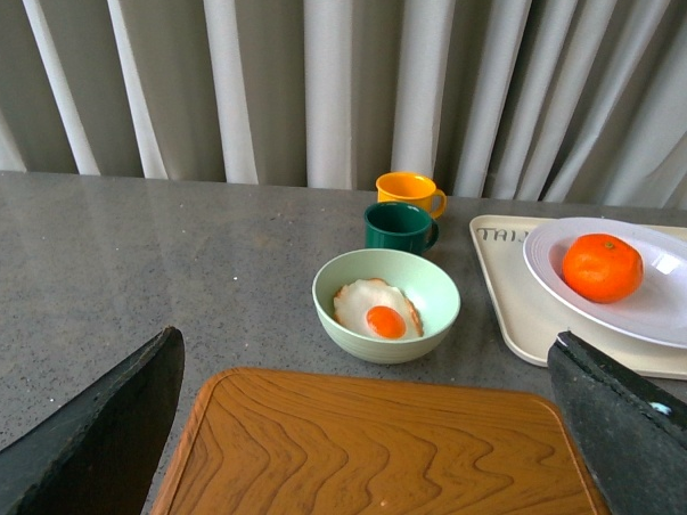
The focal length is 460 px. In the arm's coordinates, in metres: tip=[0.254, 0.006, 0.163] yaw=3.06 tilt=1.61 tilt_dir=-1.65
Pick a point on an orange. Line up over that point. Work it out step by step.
Orange: at (602, 267)
Where the gripper would land: below the picture
Error right in the picture ≈ 0.278 m
Error up in the picture ≈ 0.313 m
Picture right, in the arm's axes = (cos(yaw), sin(yaw)) = (cos(3.06), sin(3.06)) = (-0.997, 0.082)
Picture up, in the arm's axes = (-sin(yaw), cos(yaw)) = (-0.082, -0.997)
Move = error right * picture right + error up * picture up = 0.278 * (-0.997, 0.082) + 0.313 * (-0.082, -0.997) = (-0.303, -0.289) m
Goal = tip + move = (0.254, 0.006) + (-0.303, -0.289) = (-0.049, -0.283) m
Length of the move = sqrt((-0.303)^2 + (-0.289)^2) = 0.419 m
Lined up to begin with (within 0.02 m)? 0.419 >= 0.02, so no
